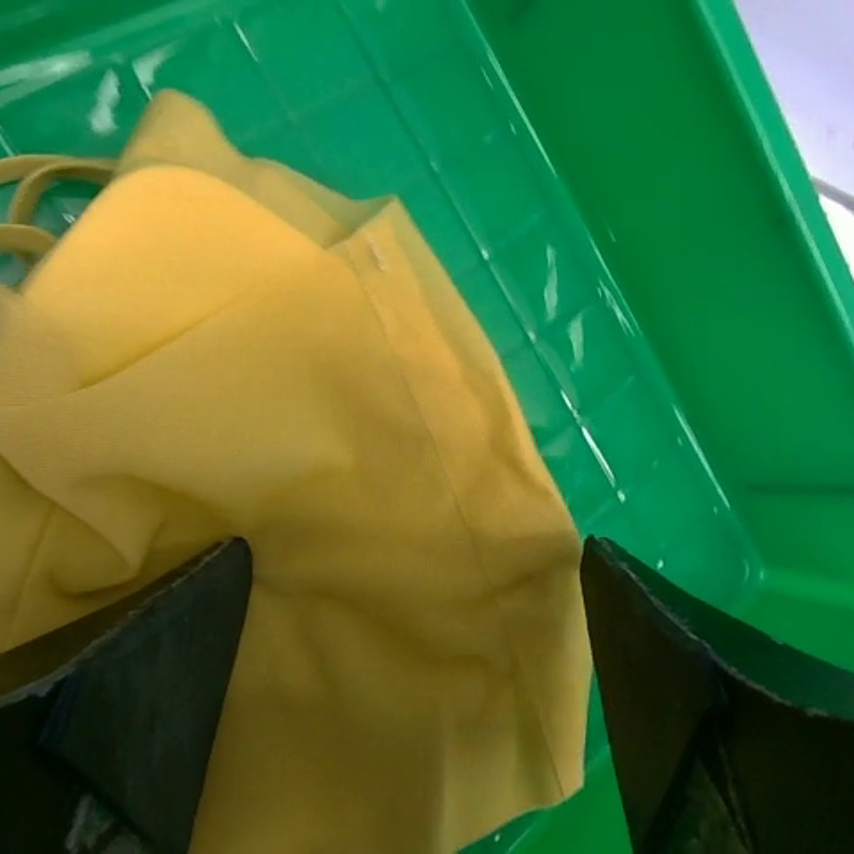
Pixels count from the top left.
Suppose the left side of the image were blacked out. Would the part of the tray @ column 737, row 356 be hidden?
Answer:
no
For the part of the tray @ column 737, row 356 to be deleted by the crop, which half of the frame should be trimmed off, right or left?
Answer:
right
